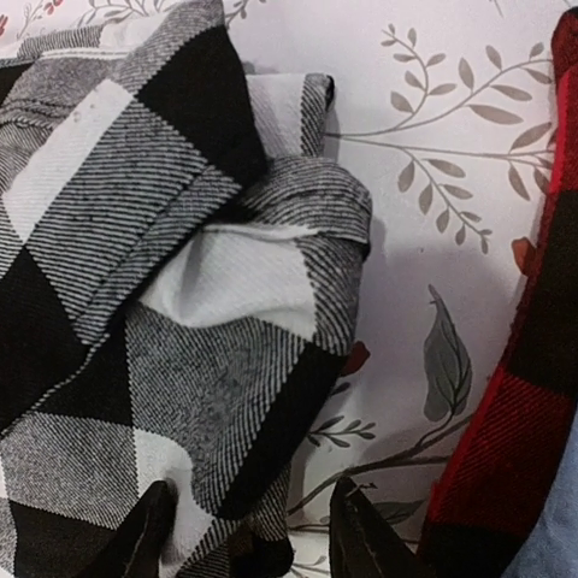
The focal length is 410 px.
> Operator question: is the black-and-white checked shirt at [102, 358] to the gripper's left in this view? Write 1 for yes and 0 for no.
1
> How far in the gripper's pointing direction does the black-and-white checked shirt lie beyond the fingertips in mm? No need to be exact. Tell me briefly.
About 5 millimetres along the axis.
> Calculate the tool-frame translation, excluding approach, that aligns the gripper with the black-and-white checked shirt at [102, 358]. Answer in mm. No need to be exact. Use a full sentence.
The gripper should go 31 millimetres to the left and 39 millimetres up.
